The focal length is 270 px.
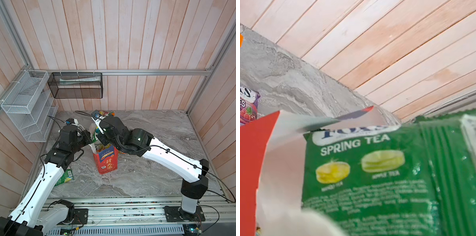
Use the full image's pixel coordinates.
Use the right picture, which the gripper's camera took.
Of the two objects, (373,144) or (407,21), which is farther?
(407,21)

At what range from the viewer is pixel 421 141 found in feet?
0.315

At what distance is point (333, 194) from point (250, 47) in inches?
19.64

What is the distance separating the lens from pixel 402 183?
9.0 cm

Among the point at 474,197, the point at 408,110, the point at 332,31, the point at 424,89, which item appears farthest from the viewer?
the point at 408,110

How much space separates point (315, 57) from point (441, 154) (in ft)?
1.996

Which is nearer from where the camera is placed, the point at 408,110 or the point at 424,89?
the point at 424,89

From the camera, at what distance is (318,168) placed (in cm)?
10.3

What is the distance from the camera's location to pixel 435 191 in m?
0.087

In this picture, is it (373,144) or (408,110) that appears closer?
(373,144)

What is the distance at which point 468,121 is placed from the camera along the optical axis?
96 millimetres

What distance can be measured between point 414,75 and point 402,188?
74.9 centimetres

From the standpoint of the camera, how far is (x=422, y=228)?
0.273 feet

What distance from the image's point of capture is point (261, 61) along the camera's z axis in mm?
535

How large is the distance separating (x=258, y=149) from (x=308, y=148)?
0.021 m

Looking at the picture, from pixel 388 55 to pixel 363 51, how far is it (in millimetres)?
69

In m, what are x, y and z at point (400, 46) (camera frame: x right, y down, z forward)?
(0.085, -0.155, 0.714)

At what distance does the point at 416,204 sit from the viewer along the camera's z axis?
0.283 feet

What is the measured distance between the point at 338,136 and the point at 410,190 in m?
0.032

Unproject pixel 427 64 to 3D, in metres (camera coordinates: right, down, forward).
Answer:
(0.155, -0.125, 0.792)

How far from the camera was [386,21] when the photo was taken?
2.097ft

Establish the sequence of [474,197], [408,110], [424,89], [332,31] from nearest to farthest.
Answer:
[474,197], [332,31], [424,89], [408,110]

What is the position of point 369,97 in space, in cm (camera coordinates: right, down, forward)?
(2.2, -5.5, 85.6)
